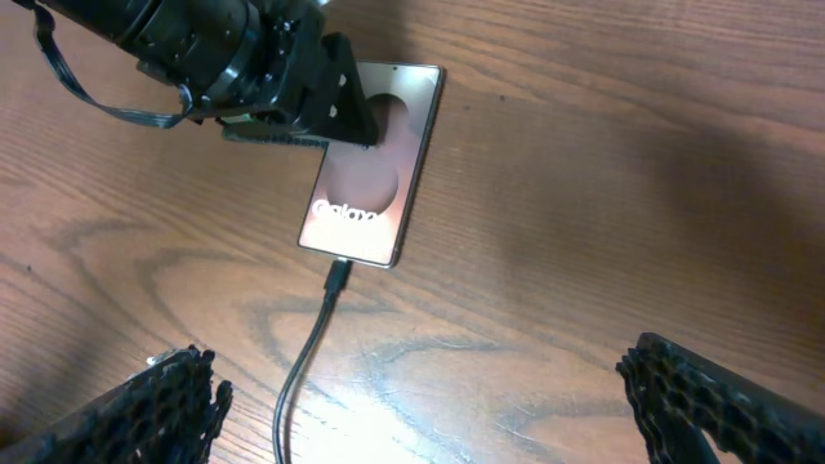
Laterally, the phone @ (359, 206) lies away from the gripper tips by 39 mm to the left.
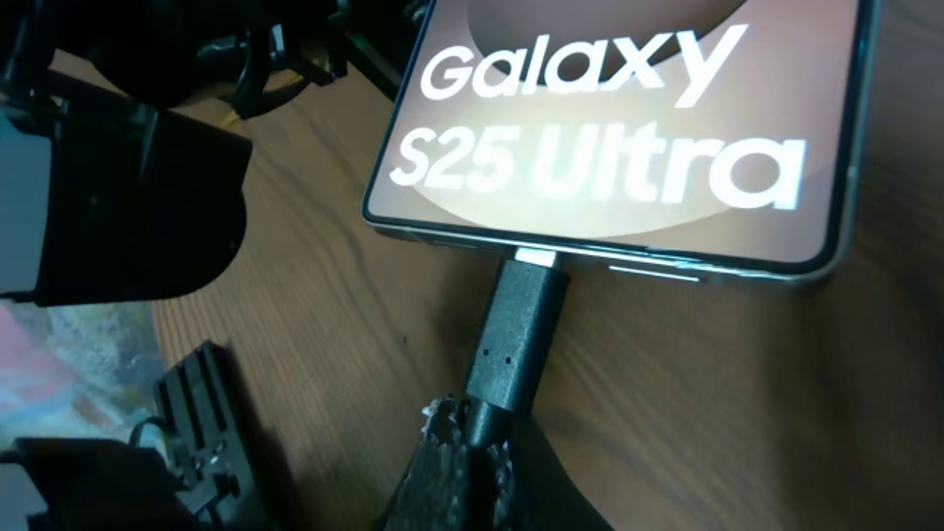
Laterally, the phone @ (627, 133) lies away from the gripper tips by 25 mm to the right.
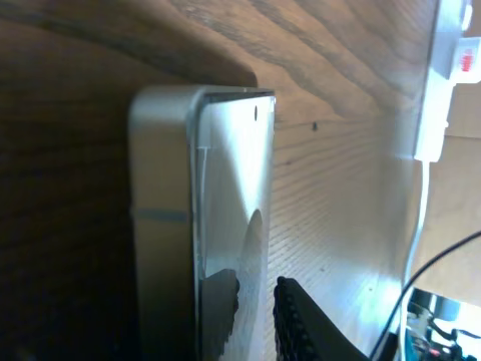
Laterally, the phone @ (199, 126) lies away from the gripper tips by 7 mm to the left.
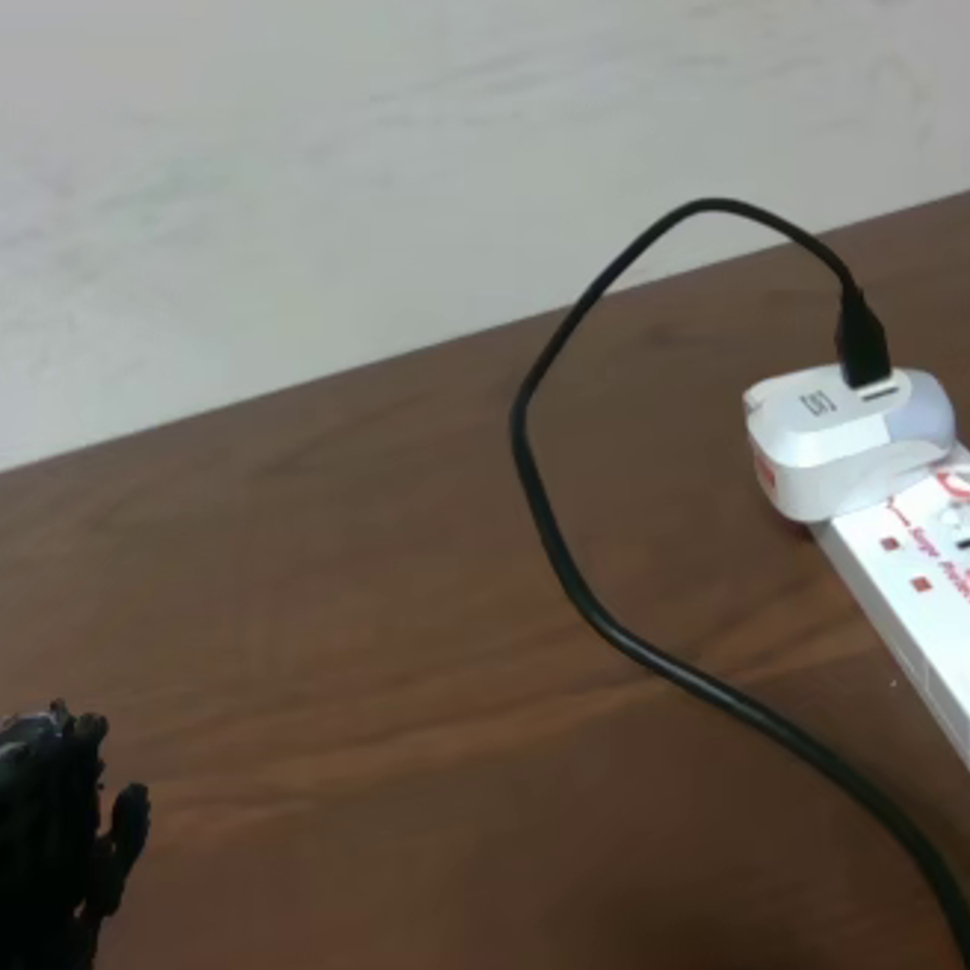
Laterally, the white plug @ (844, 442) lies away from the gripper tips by 101 mm to the right.
